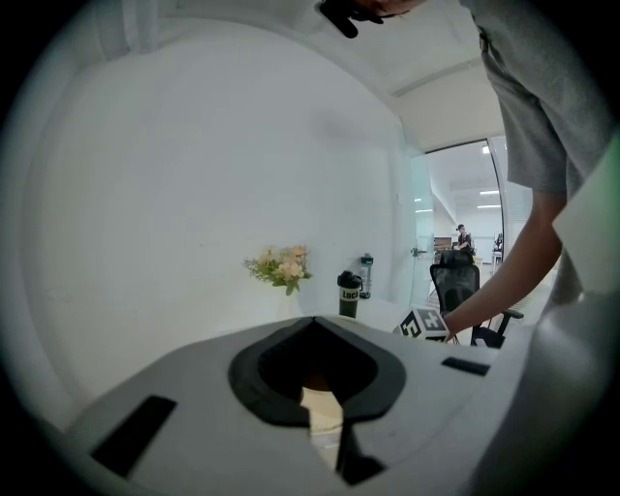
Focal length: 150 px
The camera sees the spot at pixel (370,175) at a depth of 32.7 inches.
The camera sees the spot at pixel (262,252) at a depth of 20.0 inches.
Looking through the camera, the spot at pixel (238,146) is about 17.3 inches away.
